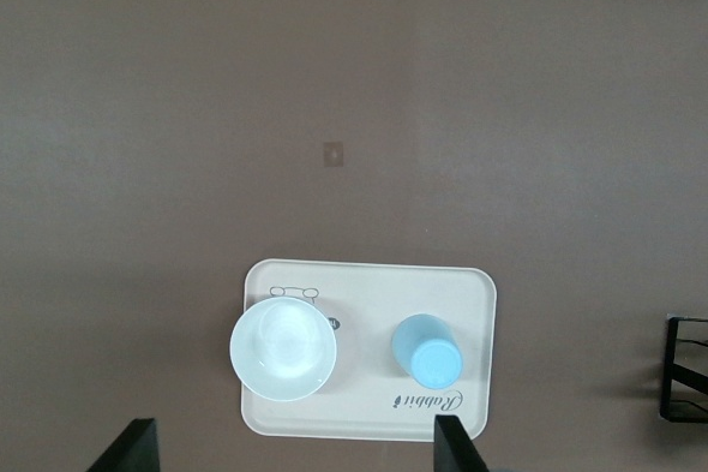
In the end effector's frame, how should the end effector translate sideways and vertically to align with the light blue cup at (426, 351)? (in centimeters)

Right 11.5 centimeters / down 7.5 centimeters

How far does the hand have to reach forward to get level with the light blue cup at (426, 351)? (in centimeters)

32.4 centimeters

